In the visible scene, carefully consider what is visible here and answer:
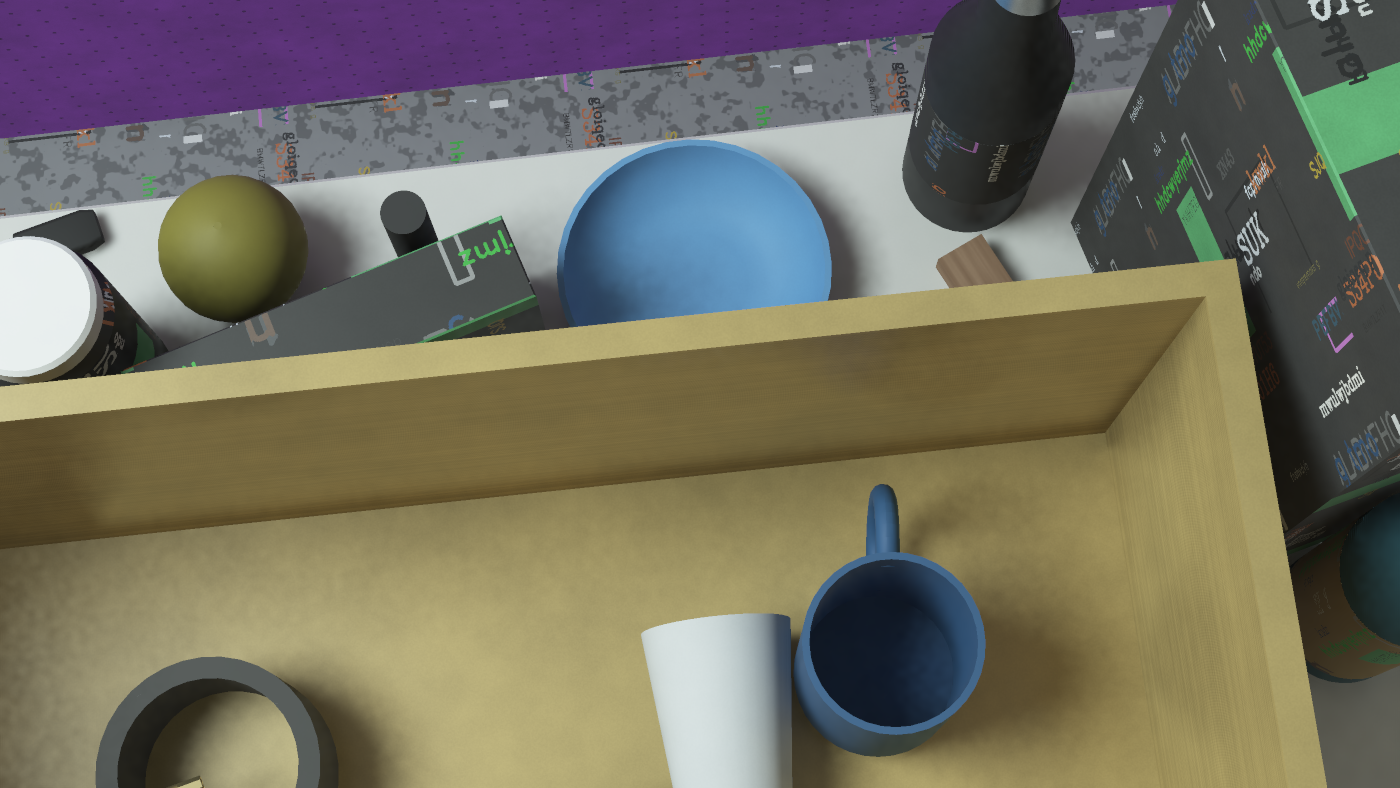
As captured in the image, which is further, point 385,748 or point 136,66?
point 136,66

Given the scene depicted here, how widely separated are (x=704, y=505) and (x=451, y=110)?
33.43 inches

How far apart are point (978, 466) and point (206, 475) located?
34.4 cm

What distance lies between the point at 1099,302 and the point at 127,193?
1142 millimetres

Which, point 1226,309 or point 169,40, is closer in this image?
point 1226,309

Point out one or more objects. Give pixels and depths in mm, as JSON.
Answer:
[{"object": "mug", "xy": [887, 645], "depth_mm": 996}]

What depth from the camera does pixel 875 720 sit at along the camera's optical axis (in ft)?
3.24

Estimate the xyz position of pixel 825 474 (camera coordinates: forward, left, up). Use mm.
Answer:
(1019, -57, -37)

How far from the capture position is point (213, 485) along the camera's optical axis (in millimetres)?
936

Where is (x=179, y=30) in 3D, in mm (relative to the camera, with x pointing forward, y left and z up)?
(1635, 379, 265)

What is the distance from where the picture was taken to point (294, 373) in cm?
80.8

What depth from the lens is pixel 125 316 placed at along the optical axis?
944 millimetres

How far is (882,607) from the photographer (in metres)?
1.00

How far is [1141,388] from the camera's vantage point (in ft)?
3.07

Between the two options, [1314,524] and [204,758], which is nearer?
[1314,524]

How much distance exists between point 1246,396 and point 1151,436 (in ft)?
0.41

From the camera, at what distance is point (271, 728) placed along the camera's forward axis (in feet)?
3.26

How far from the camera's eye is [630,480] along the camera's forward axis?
101.4 centimetres
